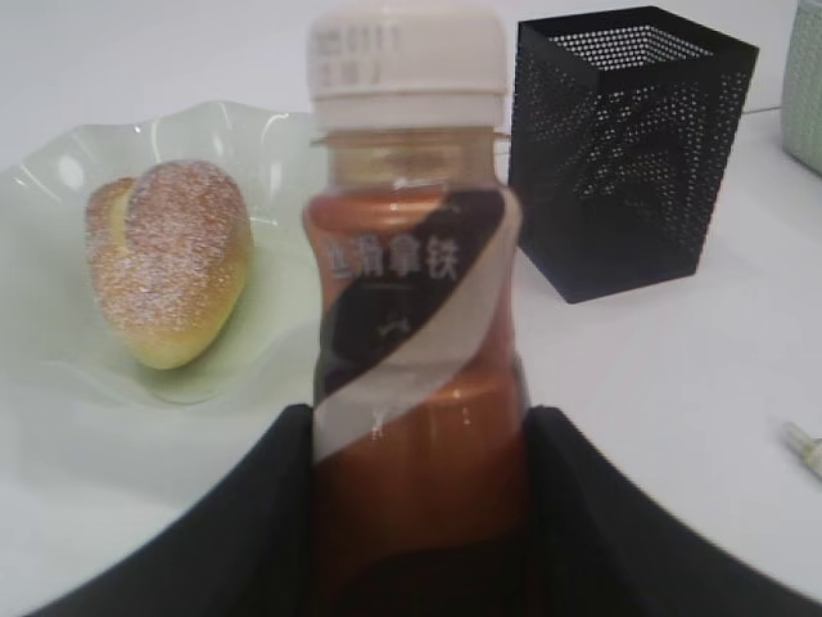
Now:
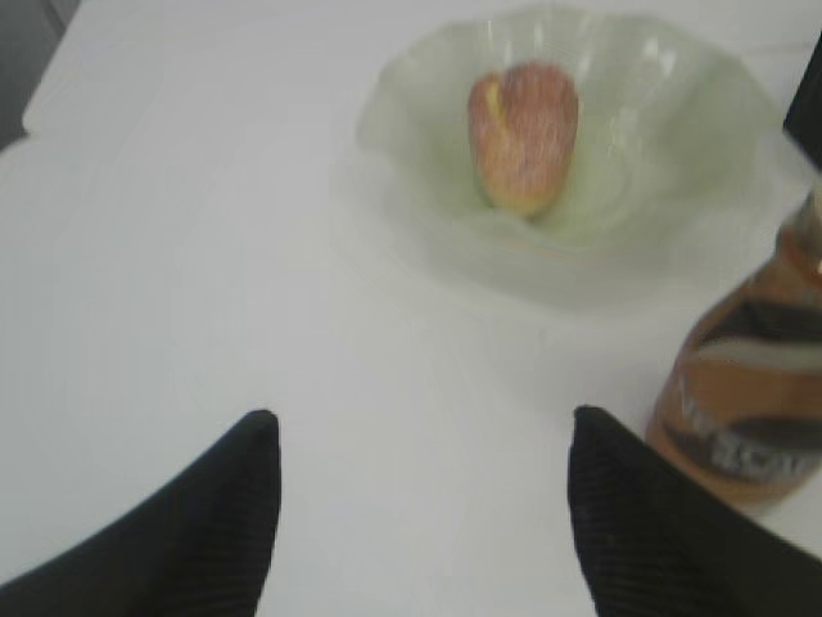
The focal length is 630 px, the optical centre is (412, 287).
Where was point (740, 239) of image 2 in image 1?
hidden
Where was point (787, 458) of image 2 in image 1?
out of view
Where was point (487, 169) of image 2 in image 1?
[105, 298]
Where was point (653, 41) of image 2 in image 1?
hidden
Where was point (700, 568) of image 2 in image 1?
on the gripper
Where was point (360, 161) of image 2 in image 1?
out of view
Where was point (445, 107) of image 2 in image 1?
[80, 228]
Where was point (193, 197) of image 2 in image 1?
out of view
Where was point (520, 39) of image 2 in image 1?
[192, 147]
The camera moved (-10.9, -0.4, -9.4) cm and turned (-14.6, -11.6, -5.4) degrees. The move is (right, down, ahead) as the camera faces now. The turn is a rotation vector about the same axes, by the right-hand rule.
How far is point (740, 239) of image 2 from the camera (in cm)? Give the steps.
Match in image 1: hidden, so can't triangulate
Estimated depth ≈ 34.6 cm
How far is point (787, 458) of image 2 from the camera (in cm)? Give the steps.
Match in image 1: out of view, so can't triangulate
Estimated depth ≈ 19.9 cm
